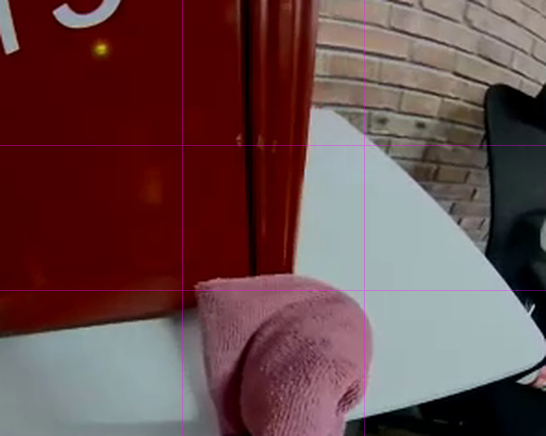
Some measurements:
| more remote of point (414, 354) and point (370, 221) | Point (370, 221) |
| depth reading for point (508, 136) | 50.7 cm |
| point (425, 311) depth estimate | 16.9 cm |
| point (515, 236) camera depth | 48.8 cm |
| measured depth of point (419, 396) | 12.0 cm |
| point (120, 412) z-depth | 11.6 cm |
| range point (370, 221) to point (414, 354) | 13.9 cm |
